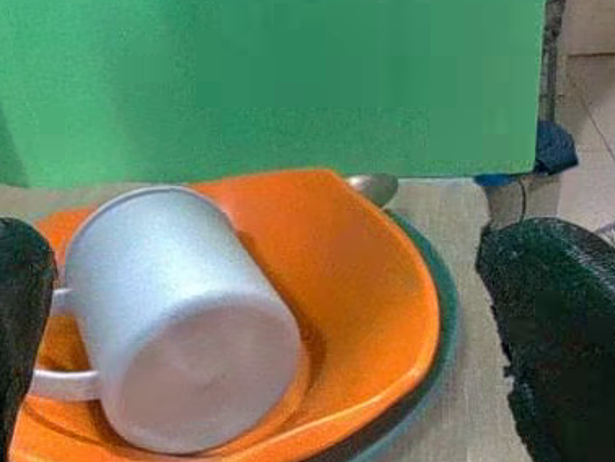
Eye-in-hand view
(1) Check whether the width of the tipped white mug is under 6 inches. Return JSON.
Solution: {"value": true}
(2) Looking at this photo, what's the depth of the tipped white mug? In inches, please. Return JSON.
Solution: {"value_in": 9.0}
